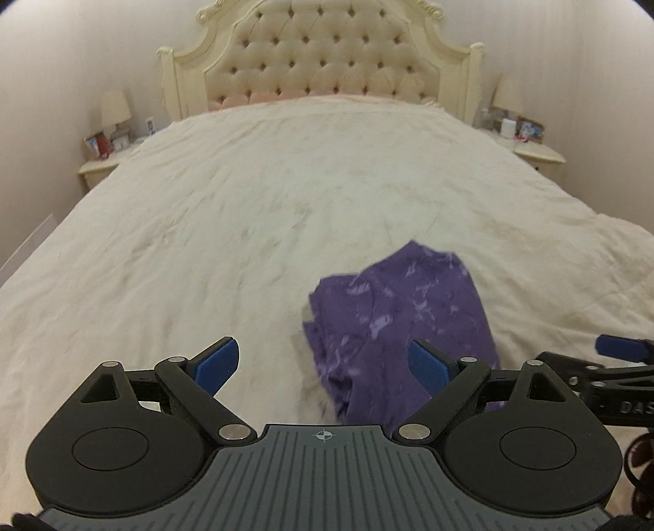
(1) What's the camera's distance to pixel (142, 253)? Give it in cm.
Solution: 50.3
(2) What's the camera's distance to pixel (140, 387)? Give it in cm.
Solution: 8.1
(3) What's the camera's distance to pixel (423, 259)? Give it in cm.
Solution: 43.4
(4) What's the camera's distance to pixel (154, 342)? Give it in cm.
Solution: 38.4
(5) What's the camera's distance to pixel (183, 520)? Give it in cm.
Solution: 3.5
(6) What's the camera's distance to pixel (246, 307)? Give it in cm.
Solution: 43.9
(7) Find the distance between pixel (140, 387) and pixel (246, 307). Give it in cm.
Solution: 36.4
